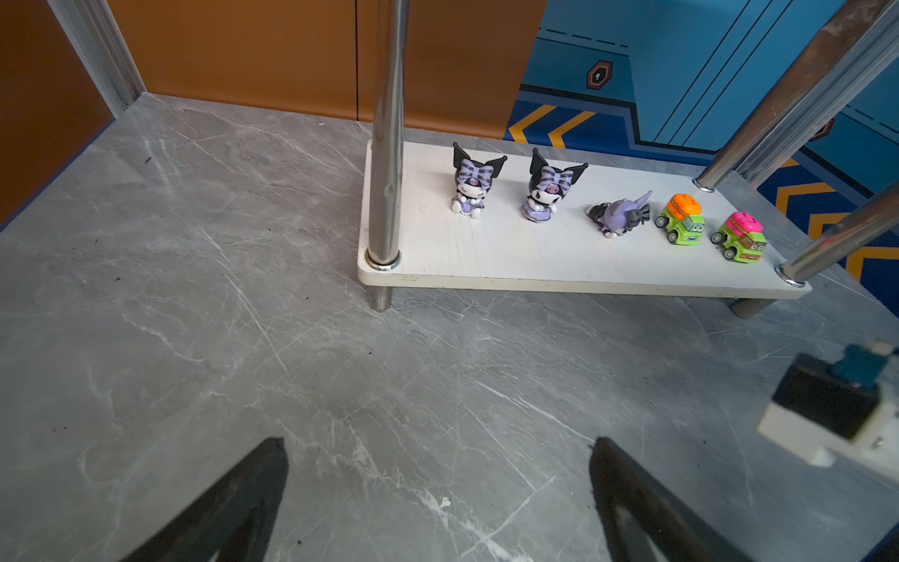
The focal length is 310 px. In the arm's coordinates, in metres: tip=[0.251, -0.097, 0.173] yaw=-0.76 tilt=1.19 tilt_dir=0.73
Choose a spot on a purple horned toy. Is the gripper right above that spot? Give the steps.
Purple horned toy: pixel (619, 215)
Going straight down, the gripper lands at: (394, 516)
Error right in the picture: about 0.198 m
Error up in the picture: about 0.226 m
Picture right, in the arm's axes = (cos(yaw), sin(yaw)) = (cos(-0.76), sin(-0.76)) = (0.725, -0.689)
Picture up, in the arm's axes = (-sin(yaw), cos(yaw)) = (0.689, 0.725)
Move = error right * picture right + error up * picture up = 0.198 * (0.725, -0.689) + 0.226 * (0.689, 0.725) = (0.299, 0.027) m
Target = tip + move = (0.251, -0.097) + (0.299, 0.027) = (0.550, -0.070) m
Length of the move = sqrt(0.299^2 + 0.027^2) = 0.300 m
Lined up (within 0.02 m)? 0.300 >= 0.02, so no
